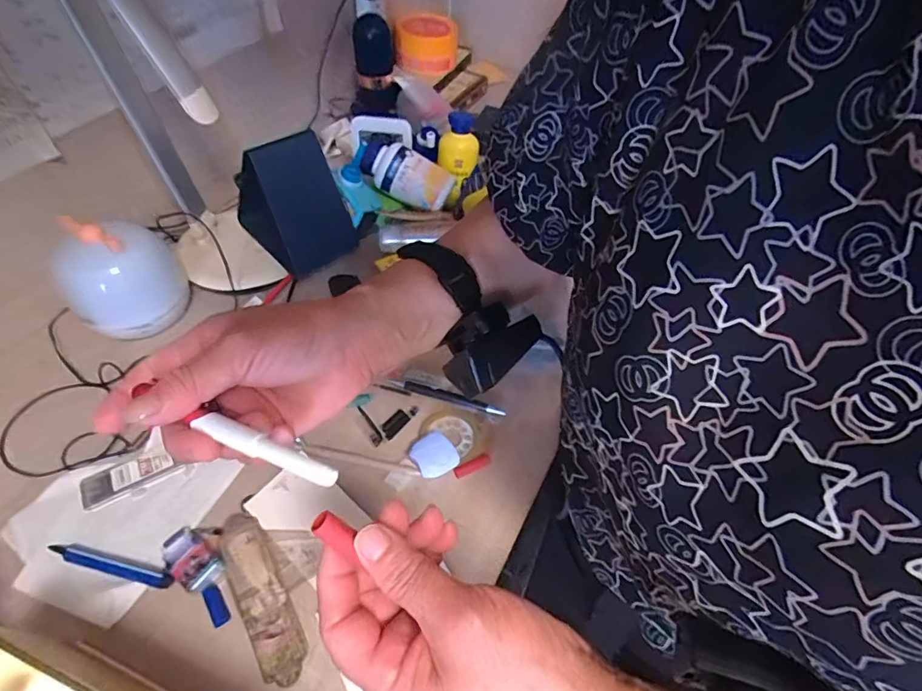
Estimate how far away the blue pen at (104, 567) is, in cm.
40.2
